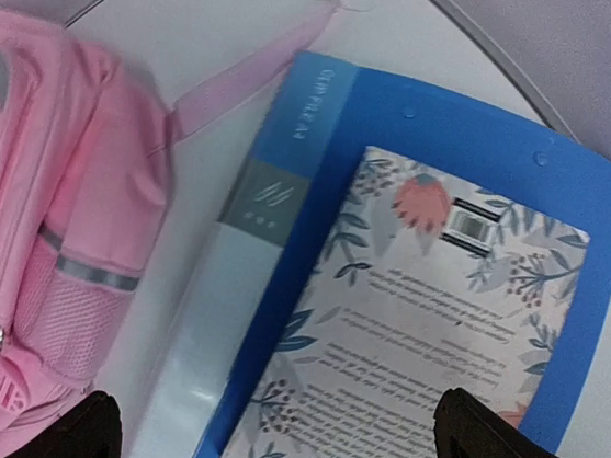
Can you tell how far the student bag near [26, 203] is from the camera in millimetres? Leave out the unit. Answer: 189
Can you tell how far the blue folder near [465, 148] is from the camera in millimetres? Leave out the unit. Answer: 193
Can you tell how far the floral booklet near [421, 334] is from the camera in millimetres? Leave out the unit. Answer: 167
Can you tell how far pixel [250, 14] is from the camera in millimetres? Leave out the unit. Answer: 269
